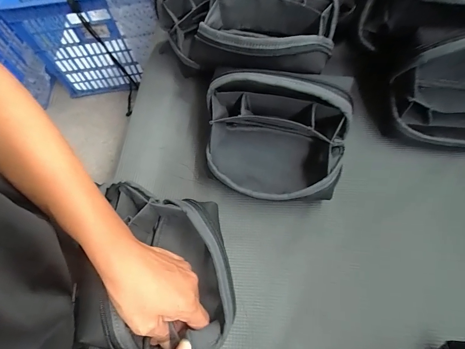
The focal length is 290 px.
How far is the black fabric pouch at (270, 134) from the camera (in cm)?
33.8
